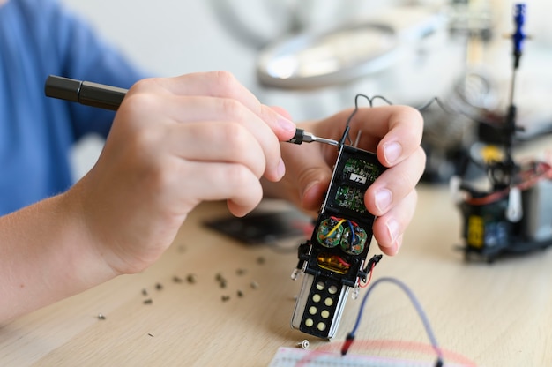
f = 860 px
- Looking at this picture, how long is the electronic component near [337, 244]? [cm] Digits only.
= 10.8
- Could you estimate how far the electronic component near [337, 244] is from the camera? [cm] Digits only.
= 48.6
